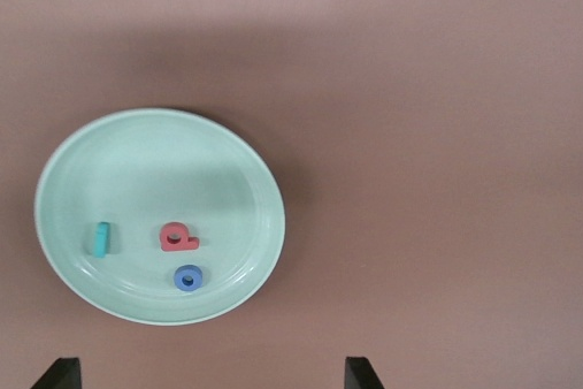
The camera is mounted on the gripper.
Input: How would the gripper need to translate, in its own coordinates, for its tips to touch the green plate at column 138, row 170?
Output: left: 74 millimeters, up: 67 millimeters, forward: 202 millimeters
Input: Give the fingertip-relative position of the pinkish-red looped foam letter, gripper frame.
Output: left: 49 millimeters, up: 12 millimeters, forward: 222 millimeters
